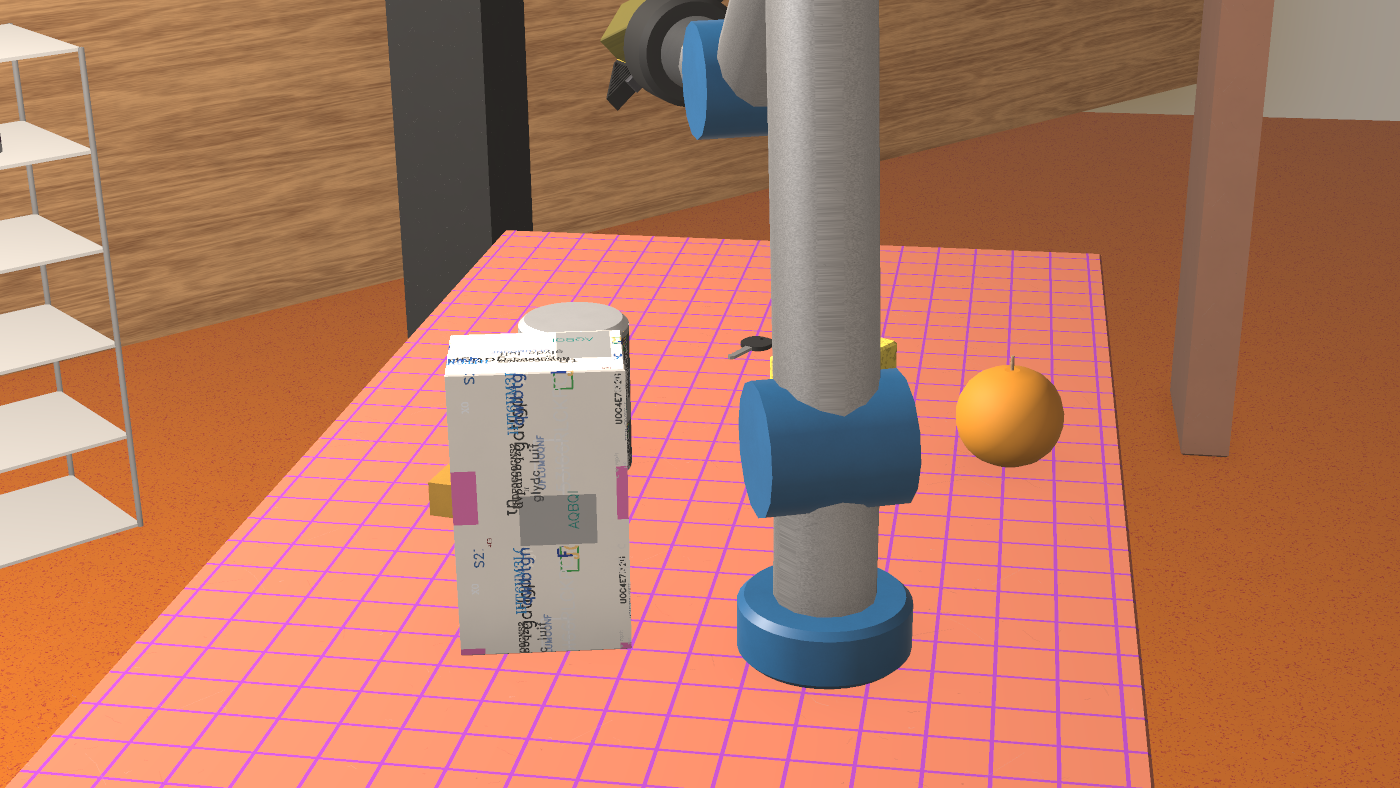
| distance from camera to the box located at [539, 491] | 104.9 cm |
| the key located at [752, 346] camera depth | 154.3 cm |
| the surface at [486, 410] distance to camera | 103.0 cm |
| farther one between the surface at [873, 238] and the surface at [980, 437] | the surface at [980, 437] |
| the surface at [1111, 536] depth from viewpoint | 122.1 cm |
